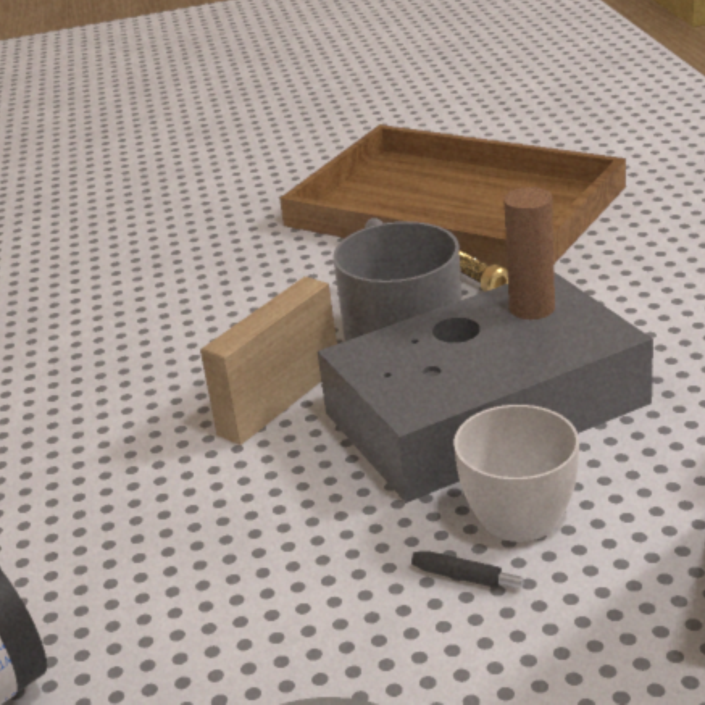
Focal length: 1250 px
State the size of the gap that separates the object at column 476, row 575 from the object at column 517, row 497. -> 2.1 cm
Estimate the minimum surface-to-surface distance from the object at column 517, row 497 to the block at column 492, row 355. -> 1.0 cm
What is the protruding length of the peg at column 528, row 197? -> 6.6 cm
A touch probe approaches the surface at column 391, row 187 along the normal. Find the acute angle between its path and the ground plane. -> 90 degrees
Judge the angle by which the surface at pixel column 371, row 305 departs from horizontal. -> 89 degrees
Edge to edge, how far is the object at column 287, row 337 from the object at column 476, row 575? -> 13.5 cm
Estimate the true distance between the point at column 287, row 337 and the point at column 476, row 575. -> 18.3 cm
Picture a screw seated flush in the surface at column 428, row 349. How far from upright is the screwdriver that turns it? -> 0 degrees
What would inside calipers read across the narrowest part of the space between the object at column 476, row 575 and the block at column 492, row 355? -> 4.2 cm
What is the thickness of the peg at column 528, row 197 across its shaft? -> 2.4 cm
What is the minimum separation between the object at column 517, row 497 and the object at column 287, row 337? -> 12.8 cm
